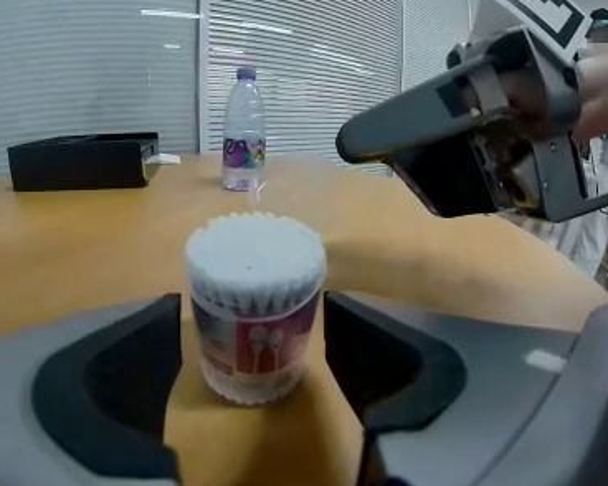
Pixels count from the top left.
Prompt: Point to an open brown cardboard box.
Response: not in frame

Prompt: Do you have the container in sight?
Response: yes

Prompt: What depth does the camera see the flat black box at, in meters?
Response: roughly 0.290 m

